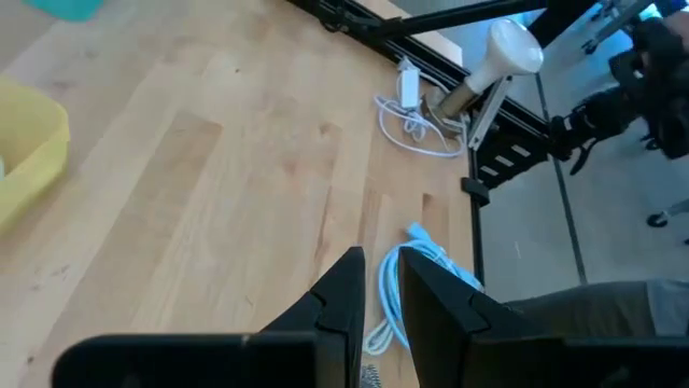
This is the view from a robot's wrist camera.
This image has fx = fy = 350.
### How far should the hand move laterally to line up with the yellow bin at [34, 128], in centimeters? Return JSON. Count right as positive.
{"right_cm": -26.0}

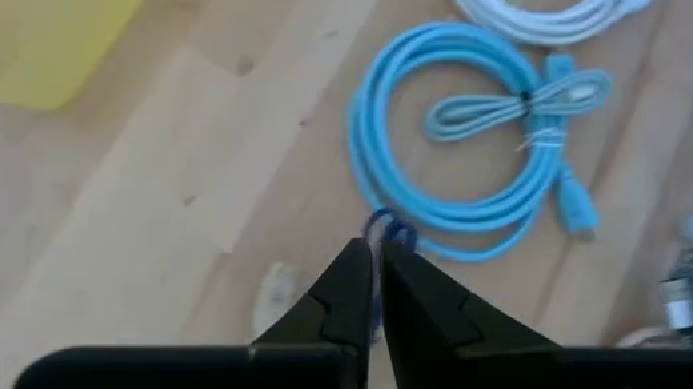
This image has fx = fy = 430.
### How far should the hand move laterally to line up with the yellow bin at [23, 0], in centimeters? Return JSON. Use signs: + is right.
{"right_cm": -19.2}

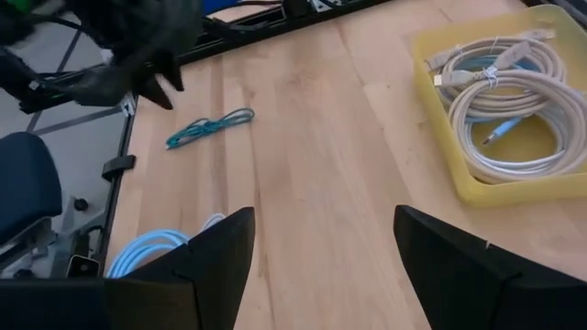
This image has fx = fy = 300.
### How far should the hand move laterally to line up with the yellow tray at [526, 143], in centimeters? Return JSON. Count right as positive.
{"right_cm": 27.7}

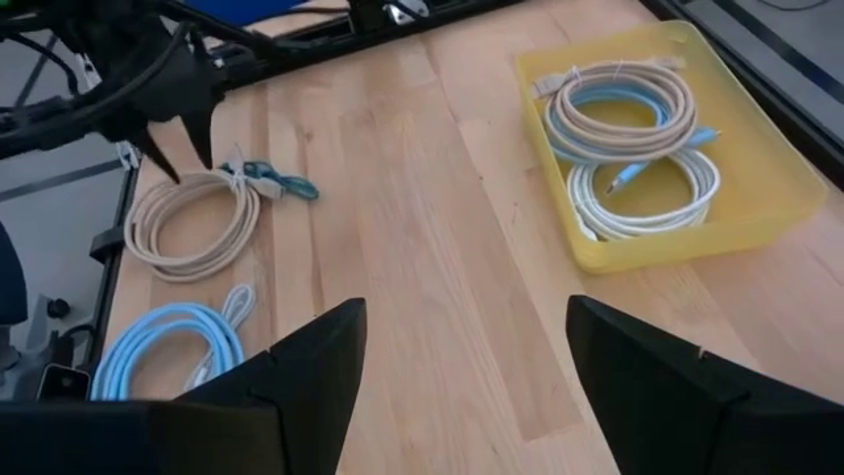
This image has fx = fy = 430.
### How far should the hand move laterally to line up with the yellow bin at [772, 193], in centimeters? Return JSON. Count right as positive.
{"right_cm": 29.8}

